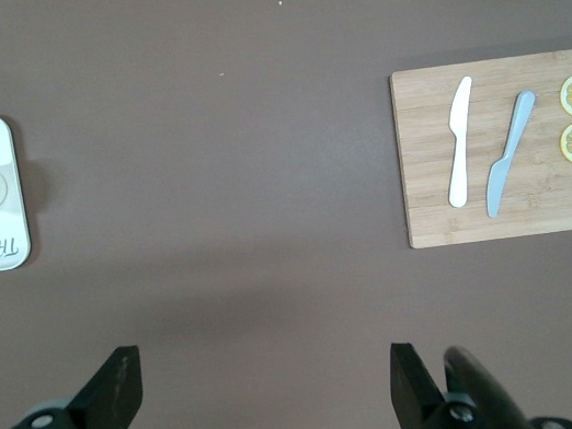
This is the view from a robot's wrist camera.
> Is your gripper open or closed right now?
It is open, with a wide gap between its fingers.
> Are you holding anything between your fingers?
No, nothing.
> What's the range from the camera to the surface at (308, 340)?
23.5 in
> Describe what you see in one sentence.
Two pale knives and parts of two lemon slices are on a light wooden board at the right of a grey-brown surface, with part of a white object at the left edge and dark gripper fingers at the bottom.
> what depth is the white knife at (459, 158) at
22.0 in
> What is the depth value of the wooden cutting board at (519, 146)?
21.8 in
